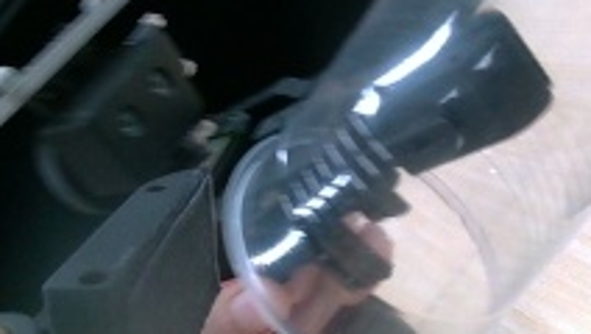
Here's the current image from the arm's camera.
Say how much deeper the surface at x=586, y=332 sits than the surface at x=29, y=98. Measure in millimeters. Roughly is fine. Tell me briefly.

Close to 68 mm.

depth of the surface at x=76, y=299
Measure in millimeters. Roughly is fine. Tell me briefly.

Close to 68 mm.

In this image, which is closer: the surface at x=124, y=251 or the surface at x=221, y=318? Answer in a sentence.

The nearer one is the surface at x=124, y=251.

what depth is the surface at x=216, y=171 at
Measure in millimeters. Roughly is fine. Answer in a sentence.

It's about 188 mm away.

